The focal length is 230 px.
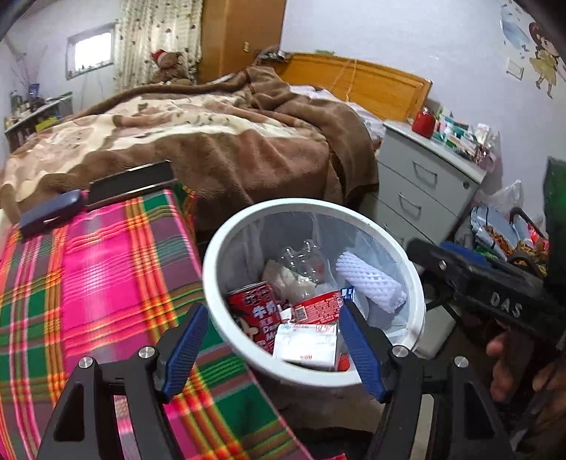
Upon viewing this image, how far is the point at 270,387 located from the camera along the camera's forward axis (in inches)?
6.24

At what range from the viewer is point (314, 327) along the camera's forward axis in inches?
6.71

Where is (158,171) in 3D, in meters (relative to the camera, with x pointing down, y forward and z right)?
(-0.097, 0.325, -0.200)

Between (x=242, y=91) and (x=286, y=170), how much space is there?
87.4 centimetres

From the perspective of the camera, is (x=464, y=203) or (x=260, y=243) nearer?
(x=260, y=243)

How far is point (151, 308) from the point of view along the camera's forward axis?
17.0 cm

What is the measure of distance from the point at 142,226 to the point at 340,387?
0.27m

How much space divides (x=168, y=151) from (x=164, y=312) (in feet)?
1.51

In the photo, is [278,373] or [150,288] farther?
[150,288]

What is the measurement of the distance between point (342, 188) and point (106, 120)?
107.7 centimetres

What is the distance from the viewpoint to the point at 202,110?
926 millimetres

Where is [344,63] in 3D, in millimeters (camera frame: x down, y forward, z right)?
(-1010, 1082, 377)

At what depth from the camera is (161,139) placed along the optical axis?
1.698 ft

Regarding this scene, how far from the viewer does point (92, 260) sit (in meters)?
0.19

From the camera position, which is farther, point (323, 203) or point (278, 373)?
point (323, 203)

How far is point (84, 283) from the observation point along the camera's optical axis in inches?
6.64

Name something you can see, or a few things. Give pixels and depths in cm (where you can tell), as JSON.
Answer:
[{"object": "dark case", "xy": [50, 211]}, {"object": "brown blanket", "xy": [222, 144], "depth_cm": 57.5}, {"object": "milk carton", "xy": [307, 345], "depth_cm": 16.0}, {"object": "red can", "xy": [251, 316], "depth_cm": 21.1}, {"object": "phone", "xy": [128, 183], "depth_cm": 29.3}, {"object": "white round trash bin", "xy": [218, 245], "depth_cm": 22.5}]

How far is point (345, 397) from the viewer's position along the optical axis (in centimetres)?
18.0
